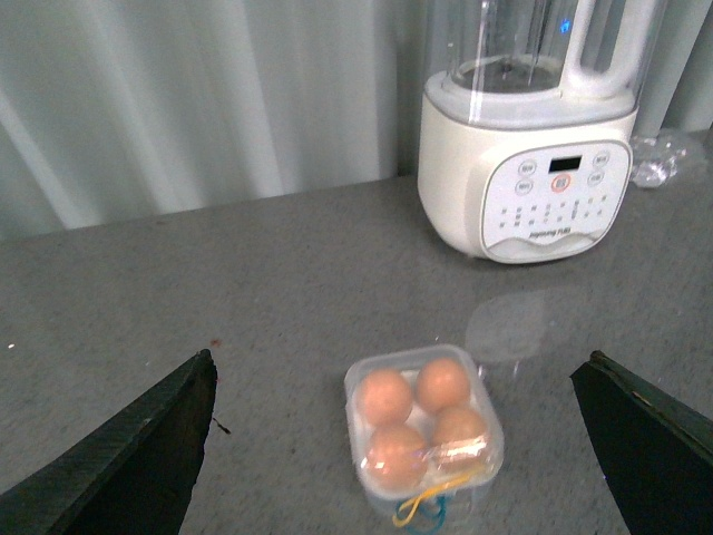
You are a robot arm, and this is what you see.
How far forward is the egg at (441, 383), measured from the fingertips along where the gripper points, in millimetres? 161
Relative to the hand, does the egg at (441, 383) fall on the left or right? right
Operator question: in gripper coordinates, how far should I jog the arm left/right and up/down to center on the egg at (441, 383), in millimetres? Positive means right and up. [53, -159]
